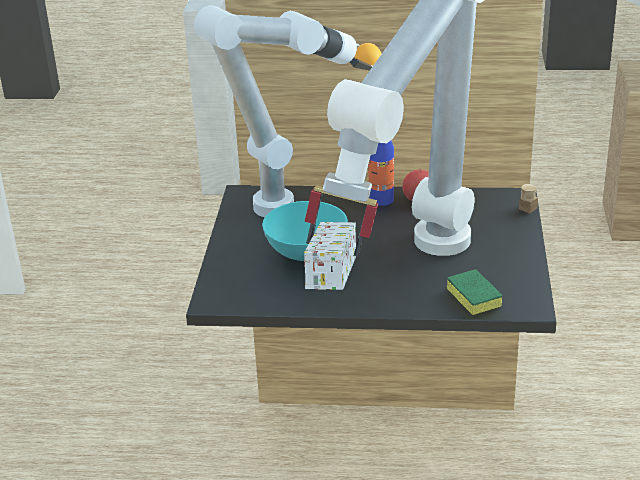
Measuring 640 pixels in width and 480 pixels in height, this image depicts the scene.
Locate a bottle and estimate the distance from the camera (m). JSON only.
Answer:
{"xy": [382, 174], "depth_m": 2.606}

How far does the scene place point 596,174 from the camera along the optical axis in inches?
179.56

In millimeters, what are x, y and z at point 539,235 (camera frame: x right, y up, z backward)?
(488, 10, -2514)

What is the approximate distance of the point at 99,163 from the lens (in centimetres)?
480.1

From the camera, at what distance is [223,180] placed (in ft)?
14.740

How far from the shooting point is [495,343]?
127.95 inches

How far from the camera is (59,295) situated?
13.044 ft

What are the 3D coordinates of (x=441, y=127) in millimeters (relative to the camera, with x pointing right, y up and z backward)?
(251, 233, -2339)

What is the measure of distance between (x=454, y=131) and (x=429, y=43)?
28.6 centimetres

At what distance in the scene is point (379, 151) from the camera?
2.576 metres

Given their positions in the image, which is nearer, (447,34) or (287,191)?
(447,34)

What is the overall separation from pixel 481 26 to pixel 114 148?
99.36 inches

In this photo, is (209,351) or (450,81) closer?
(450,81)

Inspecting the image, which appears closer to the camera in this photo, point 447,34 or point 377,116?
point 377,116

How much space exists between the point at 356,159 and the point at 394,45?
22.7 centimetres

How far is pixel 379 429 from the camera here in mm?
3326

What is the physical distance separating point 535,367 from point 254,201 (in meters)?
1.327

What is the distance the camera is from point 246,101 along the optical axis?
2.444 metres
